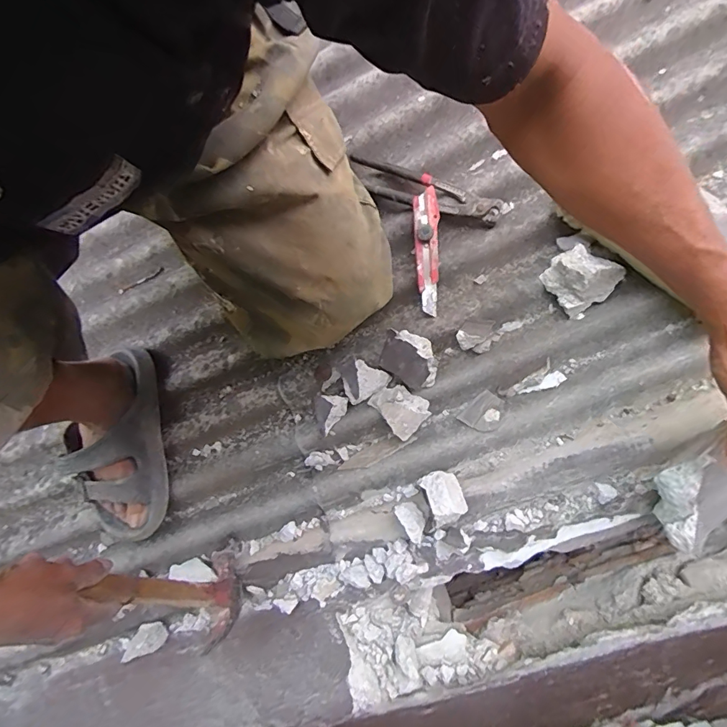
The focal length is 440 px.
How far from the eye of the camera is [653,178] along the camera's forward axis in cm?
29.2

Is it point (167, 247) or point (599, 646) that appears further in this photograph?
point (167, 247)

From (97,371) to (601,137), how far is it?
0.627 metres

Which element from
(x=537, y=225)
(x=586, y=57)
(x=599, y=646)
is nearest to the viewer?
(x=586, y=57)

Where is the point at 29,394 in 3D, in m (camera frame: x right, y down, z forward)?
(-0.250, 0.023, 0.332)

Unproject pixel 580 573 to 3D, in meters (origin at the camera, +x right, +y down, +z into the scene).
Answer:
(0.313, 0.302, 0.614)

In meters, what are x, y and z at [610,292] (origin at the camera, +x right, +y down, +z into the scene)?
(0.300, -0.086, 0.524)

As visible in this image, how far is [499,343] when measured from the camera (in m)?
0.559

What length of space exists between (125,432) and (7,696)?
0.489 m

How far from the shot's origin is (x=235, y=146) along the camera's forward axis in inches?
15.58

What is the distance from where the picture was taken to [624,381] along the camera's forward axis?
50.4 centimetres

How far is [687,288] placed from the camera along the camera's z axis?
325 mm

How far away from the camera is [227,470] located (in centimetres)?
63.0

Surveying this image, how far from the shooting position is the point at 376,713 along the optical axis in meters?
0.493

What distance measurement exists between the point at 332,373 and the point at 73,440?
1.236 ft

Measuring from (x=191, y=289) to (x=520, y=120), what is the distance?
54.4cm

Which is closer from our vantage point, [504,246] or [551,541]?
[551,541]

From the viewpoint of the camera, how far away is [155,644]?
62.5cm

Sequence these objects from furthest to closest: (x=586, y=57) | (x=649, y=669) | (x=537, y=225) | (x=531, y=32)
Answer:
1. (x=537, y=225)
2. (x=649, y=669)
3. (x=586, y=57)
4. (x=531, y=32)

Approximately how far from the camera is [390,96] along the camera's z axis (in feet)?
2.125

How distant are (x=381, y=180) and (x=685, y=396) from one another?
1.554 ft

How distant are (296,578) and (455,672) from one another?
22.8 cm

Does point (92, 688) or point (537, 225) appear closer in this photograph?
point (537, 225)
